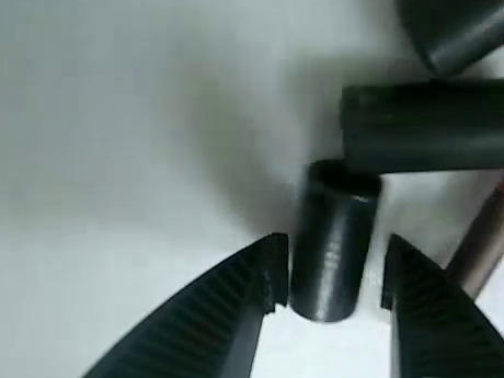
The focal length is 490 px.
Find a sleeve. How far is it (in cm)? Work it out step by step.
Position in the image: (334, 231)
Endpoints: (294, 234), (369, 249)
Apparent span = sqrt((369 - 294)**2 + (249 - 234)**2) = 76 px
True span ~ 1.9 cm
Depth = focal length * true span / apparent span = 490 * 1.9 / 76 = 12.2 cm
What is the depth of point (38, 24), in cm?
10.7
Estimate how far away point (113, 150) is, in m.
0.120
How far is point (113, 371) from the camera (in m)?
0.088
